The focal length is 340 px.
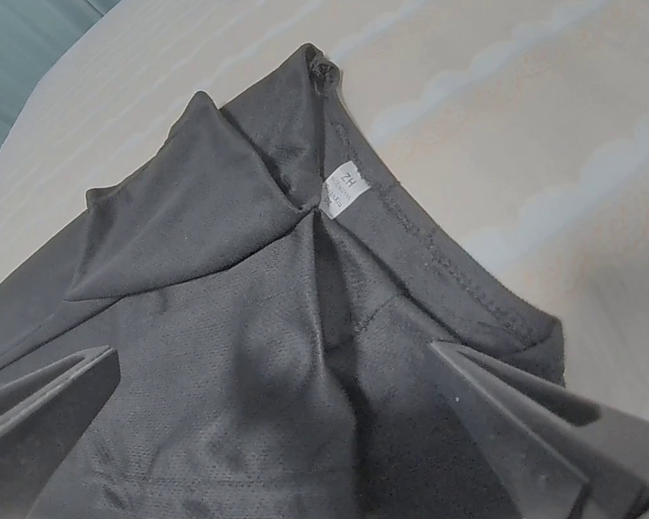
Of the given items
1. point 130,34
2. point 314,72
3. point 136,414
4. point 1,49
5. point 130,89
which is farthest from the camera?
point 1,49

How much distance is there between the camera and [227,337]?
13.0cm

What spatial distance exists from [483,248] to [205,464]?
12.2 centimetres

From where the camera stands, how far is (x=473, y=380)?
0.256 feet

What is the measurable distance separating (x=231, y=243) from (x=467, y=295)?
9.9 centimetres

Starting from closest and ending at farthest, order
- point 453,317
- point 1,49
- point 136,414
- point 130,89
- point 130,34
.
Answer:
1. point 453,317
2. point 136,414
3. point 130,89
4. point 130,34
5. point 1,49

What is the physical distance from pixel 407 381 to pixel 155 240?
14.4 cm

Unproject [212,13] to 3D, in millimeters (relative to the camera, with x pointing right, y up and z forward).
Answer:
(-122, 281, 306)

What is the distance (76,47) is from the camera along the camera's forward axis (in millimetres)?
825

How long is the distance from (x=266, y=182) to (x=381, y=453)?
0.12 meters

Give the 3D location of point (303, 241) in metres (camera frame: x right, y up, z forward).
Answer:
(-0.008, 0.007, 0.134)

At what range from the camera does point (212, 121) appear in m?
0.18

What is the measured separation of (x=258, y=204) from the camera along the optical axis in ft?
0.49

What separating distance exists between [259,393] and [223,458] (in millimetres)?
26

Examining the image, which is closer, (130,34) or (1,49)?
(130,34)

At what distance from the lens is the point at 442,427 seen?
0.09 m

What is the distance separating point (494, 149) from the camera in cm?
12.4

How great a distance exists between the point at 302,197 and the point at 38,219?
0.36 m

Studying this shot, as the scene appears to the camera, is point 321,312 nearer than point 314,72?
Yes

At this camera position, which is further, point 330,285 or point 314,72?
point 314,72

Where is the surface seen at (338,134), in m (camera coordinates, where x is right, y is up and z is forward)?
(0.008, 0.060, 0.158)

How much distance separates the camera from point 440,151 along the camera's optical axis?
135 millimetres

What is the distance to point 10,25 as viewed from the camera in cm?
91.9
